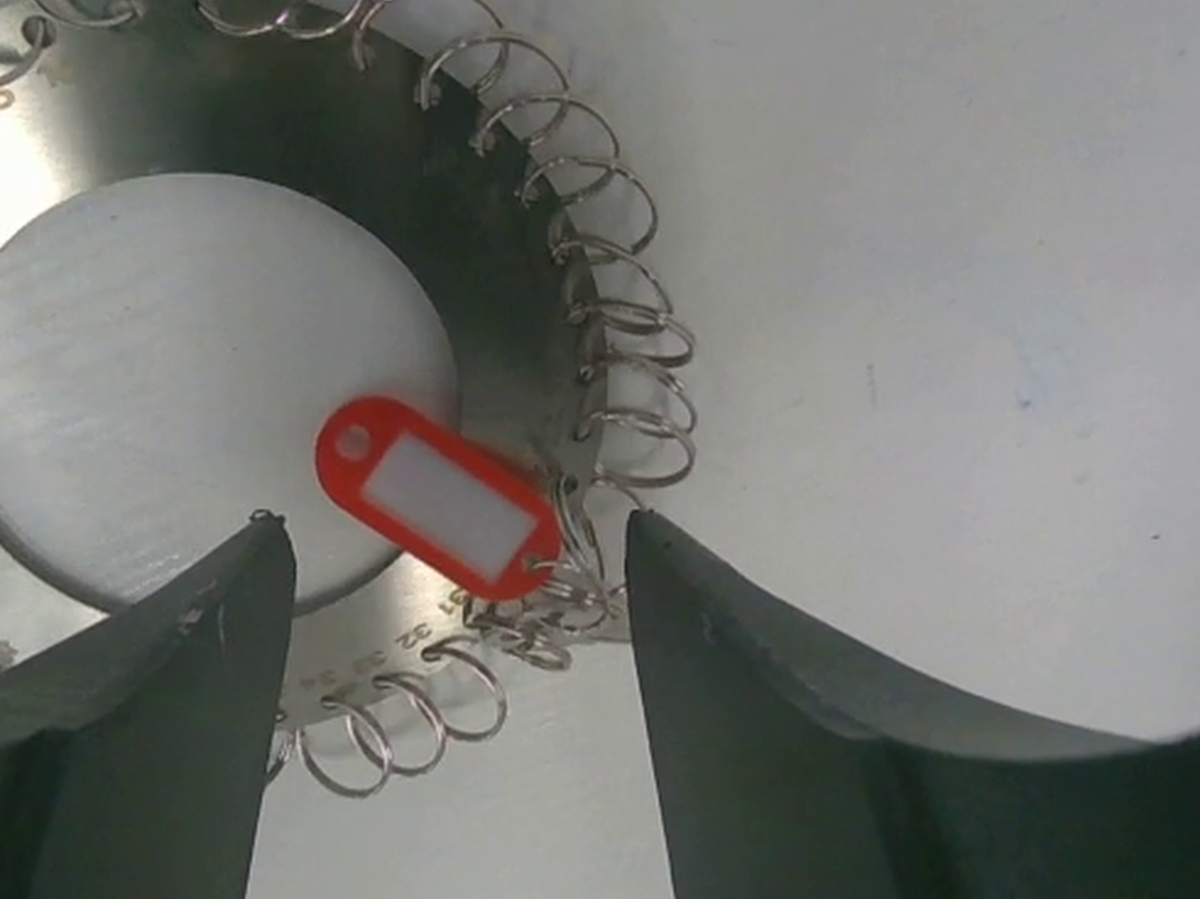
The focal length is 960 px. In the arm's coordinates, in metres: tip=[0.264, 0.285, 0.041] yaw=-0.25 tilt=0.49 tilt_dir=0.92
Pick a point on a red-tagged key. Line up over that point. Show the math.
Red-tagged key: pixel (405, 473)
Going straight down, the gripper lands at: (431, 468)
Error right in the picture ≈ -0.005 m
Error up in the picture ≈ 0.000 m
Picture right, in the arm's axes = (cos(yaw), sin(yaw)) = (cos(-0.25), sin(-0.25)) = (0.969, -0.247)
Picture up, in the arm's axes = (-sin(yaw), cos(yaw)) = (0.247, 0.969)
Move = error right · picture right + error up · picture up = -0.005 · (0.969, -0.247) + 0.000 · (0.247, 0.969) = (-0.005, 0.001) m
Target = tip + move = (0.264, 0.285) + (-0.005, 0.001) = (0.259, 0.286) m
Length of the move = √((-0.005)² + 0.001²) = 0.005 m
Lined up to begin with (within 0.02 m)? 0.005 < 0.02, so yes
